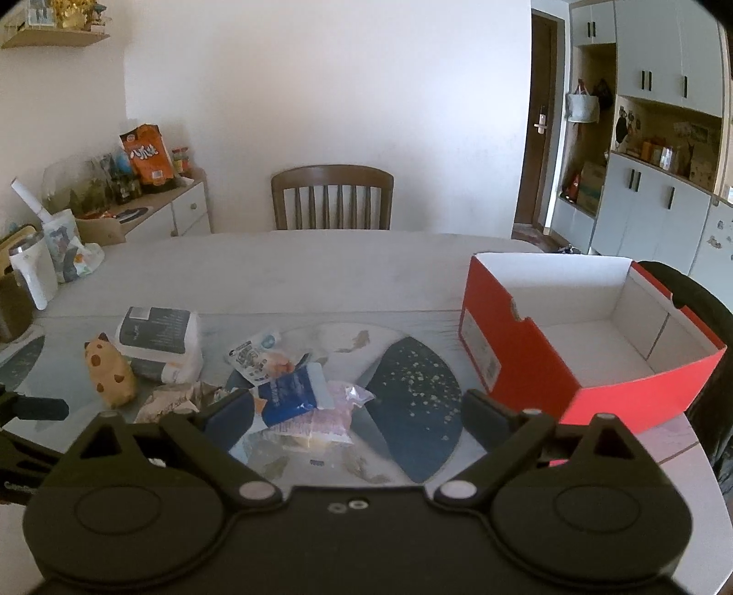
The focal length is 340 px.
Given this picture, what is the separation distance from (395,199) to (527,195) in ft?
7.27

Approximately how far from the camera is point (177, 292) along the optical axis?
489 mm

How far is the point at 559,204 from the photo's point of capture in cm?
260.1

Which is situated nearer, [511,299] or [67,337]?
[511,299]

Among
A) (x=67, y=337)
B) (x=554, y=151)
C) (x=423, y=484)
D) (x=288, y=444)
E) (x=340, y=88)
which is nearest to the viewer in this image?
(x=423, y=484)

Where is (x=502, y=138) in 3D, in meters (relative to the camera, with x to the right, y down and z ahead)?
(0.563, -0.690, 1.135)

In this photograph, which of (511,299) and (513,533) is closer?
(513,533)

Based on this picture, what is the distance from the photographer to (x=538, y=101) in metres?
2.29

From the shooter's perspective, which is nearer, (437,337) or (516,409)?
(516,409)

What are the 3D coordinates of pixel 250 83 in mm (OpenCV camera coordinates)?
(-399, -838, 990)

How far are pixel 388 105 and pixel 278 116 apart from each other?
40.3cm

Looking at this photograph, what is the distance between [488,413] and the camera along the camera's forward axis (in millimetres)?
102

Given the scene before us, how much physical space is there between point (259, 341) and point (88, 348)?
0.645 ft

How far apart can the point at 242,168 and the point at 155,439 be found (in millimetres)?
1316

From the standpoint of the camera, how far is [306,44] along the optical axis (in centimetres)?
91.8

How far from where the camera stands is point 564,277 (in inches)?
14.98

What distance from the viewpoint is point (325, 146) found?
1.16m

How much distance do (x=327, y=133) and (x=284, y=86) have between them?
247 mm

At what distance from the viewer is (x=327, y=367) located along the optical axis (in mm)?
364

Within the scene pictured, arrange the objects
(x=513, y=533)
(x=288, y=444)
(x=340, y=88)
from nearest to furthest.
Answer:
(x=513, y=533)
(x=288, y=444)
(x=340, y=88)

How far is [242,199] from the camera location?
1.25 m

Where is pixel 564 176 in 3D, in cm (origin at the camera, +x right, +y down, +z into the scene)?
(184.2, -122.7, 249.4)

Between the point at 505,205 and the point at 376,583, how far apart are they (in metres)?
1.48
